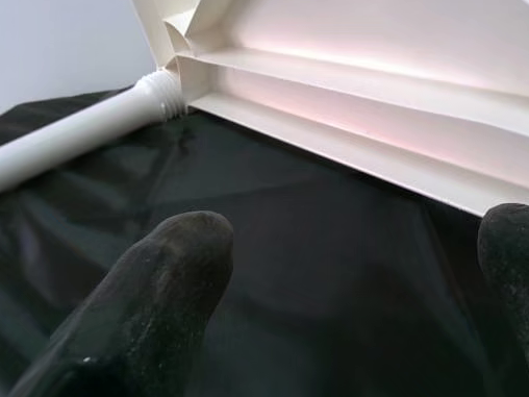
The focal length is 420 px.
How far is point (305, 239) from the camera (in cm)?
25.5
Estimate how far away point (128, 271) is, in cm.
6.8
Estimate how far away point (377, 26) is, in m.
0.249
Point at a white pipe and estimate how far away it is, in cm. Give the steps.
Position in the image: (153, 100)
Edge pixels: (70, 115), (86, 151)
Apparent span = sqrt((86 - 70)^2 + (151 - 115)^2) = 39 px
Actual span: about 3.5 cm
Distance = focal length * actual span / apparent span = 420 * 3.5 / 39 = 37.7 cm
